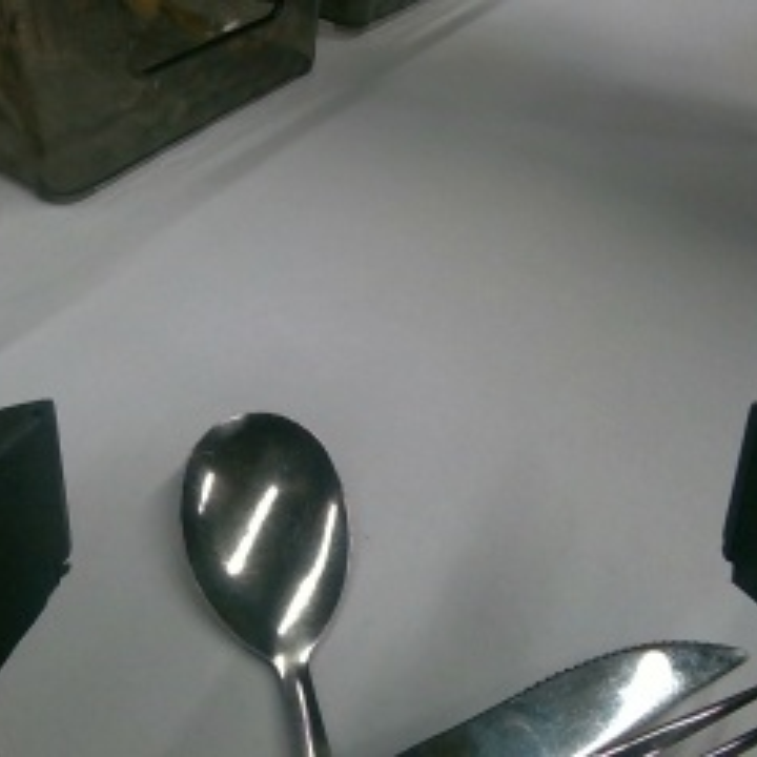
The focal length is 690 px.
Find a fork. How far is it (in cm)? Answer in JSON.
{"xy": [692, 720], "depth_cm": 13.2}
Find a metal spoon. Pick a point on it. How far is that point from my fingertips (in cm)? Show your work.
Where the fingertips would meet: at (389, 424), depth ≈ 11.4 cm
Metal spoon: at (266, 528), depth ≈ 14.2 cm
Ahead = object depth - fingertip depth = 14.2 - 11.4 = 2.8 cm
Right of the fingertips ≈ -2.3 cm
Down from the fingertips ≈ 2.3 cm
Distance = √(ahead² + right² + down²) = √(2.8² + (-2.3)² + 2.3²) = 4.3 cm
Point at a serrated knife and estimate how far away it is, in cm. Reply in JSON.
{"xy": [591, 695], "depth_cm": 13.3}
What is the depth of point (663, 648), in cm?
14.3
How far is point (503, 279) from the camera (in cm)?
22.3
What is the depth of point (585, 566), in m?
0.15
